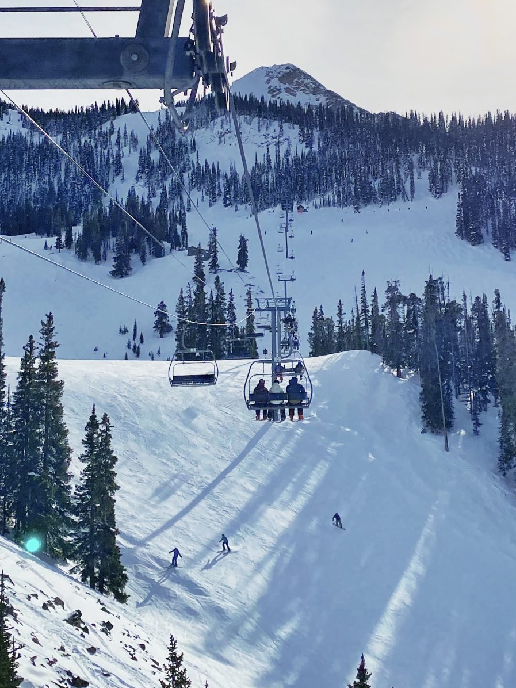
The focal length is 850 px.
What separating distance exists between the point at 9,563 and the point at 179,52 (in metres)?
37.6

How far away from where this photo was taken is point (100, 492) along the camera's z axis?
46480mm

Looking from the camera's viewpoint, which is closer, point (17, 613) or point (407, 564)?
point (17, 613)

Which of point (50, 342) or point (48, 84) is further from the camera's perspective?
point (50, 342)

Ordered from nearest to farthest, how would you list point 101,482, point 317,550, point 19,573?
point 19,573
point 101,482
point 317,550

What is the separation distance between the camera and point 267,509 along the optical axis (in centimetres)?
6020

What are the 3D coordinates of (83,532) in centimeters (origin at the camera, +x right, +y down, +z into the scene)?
(-947, 1016, 4840)

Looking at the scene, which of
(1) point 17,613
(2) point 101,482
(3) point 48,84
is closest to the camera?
(3) point 48,84

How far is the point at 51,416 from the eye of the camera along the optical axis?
51671mm

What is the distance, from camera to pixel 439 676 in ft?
156

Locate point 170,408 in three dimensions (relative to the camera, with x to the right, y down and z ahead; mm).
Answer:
(-7075, 5111, 70941)

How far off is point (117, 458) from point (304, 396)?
33622 millimetres

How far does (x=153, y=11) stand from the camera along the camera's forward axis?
5.39 meters

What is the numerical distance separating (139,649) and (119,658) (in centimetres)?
276

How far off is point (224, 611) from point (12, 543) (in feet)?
39.0

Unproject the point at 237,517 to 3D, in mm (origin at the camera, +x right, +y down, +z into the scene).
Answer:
(-1285, 11355, 57971)

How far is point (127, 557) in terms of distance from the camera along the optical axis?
49.3 meters

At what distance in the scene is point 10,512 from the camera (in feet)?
165

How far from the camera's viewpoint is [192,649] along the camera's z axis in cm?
4334

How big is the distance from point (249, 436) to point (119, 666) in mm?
36427

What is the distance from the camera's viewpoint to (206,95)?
19.1 ft

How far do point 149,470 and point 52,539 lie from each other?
14.3 metres

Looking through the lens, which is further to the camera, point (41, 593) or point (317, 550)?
point (317, 550)
